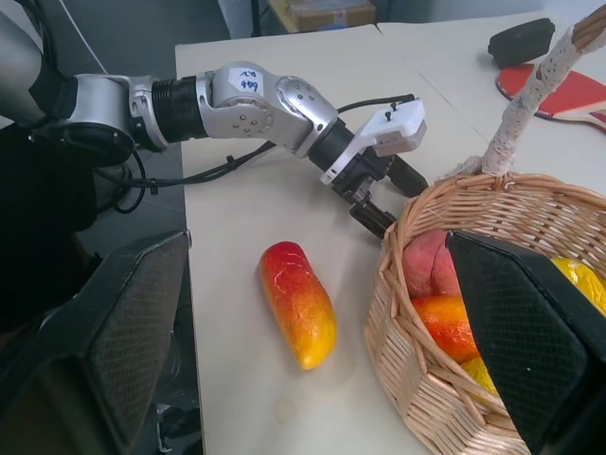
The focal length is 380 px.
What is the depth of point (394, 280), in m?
0.23
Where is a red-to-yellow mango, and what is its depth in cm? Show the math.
Position in the image: (297, 298)
Edges: (275, 315), (325, 291)
Size in the image = sqrt((325 - 275)^2 + (315 - 291)^2) = 55 px
Actual size ≈ 4.2 cm
Depth = focal length * actual size / size in the image = 380 * 4.2 / 55 = 29.0 cm
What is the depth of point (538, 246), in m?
0.32
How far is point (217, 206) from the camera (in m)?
0.41
